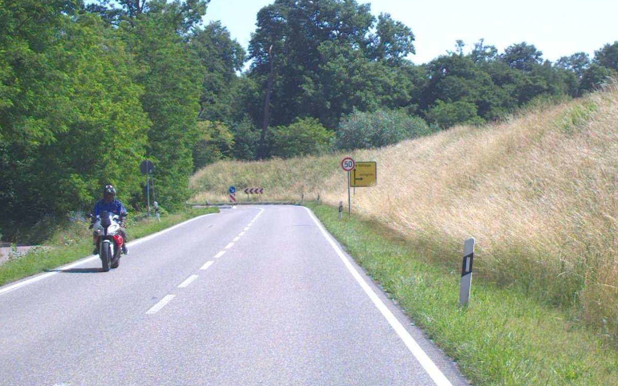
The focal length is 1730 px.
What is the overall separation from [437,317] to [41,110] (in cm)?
3327

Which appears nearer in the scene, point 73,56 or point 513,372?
point 513,372

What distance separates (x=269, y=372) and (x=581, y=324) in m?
5.28

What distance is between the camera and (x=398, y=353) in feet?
52.8

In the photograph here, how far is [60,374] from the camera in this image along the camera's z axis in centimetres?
1411

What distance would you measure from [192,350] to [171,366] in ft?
5.05

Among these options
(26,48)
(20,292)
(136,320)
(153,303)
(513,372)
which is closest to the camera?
(513,372)

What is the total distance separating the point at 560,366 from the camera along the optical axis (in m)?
13.9

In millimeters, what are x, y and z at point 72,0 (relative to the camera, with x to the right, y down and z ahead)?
(-7005, -5672, 51193)

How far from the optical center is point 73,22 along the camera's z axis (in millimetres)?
52260

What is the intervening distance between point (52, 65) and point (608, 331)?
3546 cm

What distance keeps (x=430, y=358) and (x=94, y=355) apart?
3.06 m

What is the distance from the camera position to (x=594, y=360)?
48.1ft

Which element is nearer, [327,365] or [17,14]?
[327,365]

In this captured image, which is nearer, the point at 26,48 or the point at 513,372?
the point at 513,372

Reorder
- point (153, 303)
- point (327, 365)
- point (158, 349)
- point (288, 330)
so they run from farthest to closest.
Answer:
point (153, 303) > point (288, 330) > point (158, 349) > point (327, 365)

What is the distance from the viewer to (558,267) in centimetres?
2434

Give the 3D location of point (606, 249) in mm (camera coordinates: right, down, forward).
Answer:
(3796, 722, 21995)

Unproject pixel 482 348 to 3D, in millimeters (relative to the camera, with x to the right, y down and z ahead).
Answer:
(1551, 1376, 15384)

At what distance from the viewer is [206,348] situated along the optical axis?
647 inches

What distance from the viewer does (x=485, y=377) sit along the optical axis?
14041 mm

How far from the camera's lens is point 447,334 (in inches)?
709

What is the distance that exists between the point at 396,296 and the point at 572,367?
1084cm
